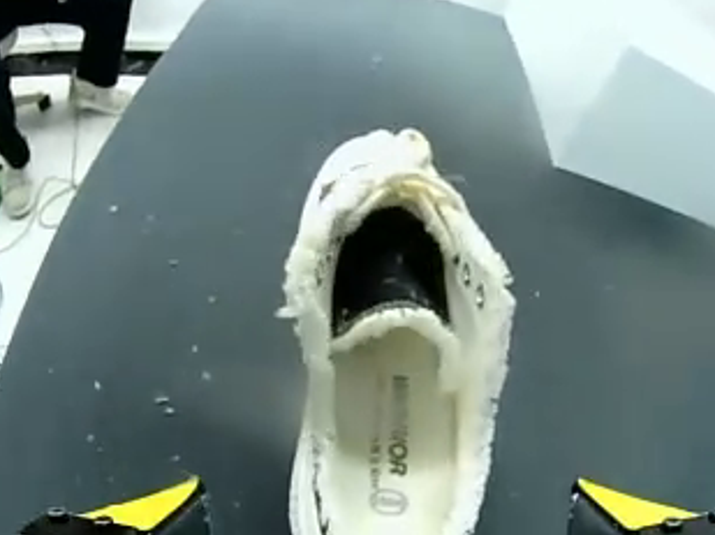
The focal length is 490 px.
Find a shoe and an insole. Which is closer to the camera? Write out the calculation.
Shoe: at (399, 297), depth ≈ 19.6 cm
Insole: at (387, 471), depth ≈ 21.6 cm
Compare the depths: 19.6 < 21.6
Closer: shoe
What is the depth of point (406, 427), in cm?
22.8
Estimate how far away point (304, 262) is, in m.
0.170
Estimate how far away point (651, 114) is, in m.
0.360
